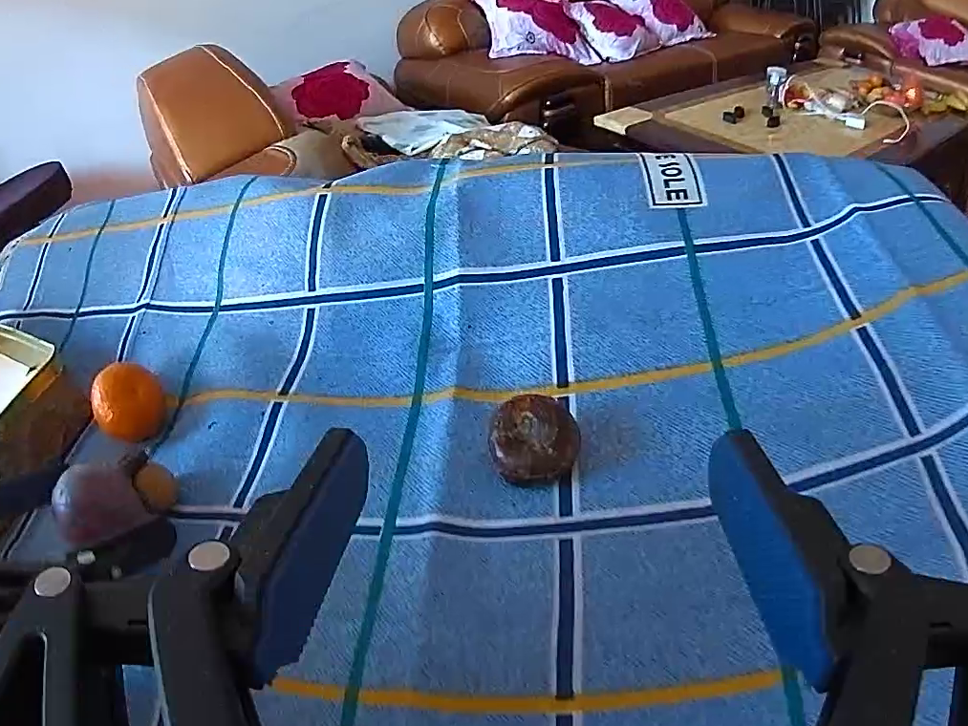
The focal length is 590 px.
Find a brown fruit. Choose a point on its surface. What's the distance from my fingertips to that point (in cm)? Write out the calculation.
Where the fingertips would meet: at (539, 445), depth ≈ 12.9 cm
Brown fruit: at (534, 440), depth ≈ 24.5 cm
Forward = object depth − fingertip depth = 24.5 − 12.9 = 11.6 cm
Right of the fingertips ≈ -0.1 cm
Down from the fingertips ≈ 3.1 cm
Total distance = √(forward² + right² + down²) = √(11.6² + (-0.1)² + 3.1²) = 12.0 cm
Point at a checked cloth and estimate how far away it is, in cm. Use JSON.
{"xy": [720, 295], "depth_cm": 31.3}
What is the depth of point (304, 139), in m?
1.23
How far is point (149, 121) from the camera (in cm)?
131.1
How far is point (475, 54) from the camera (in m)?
2.31
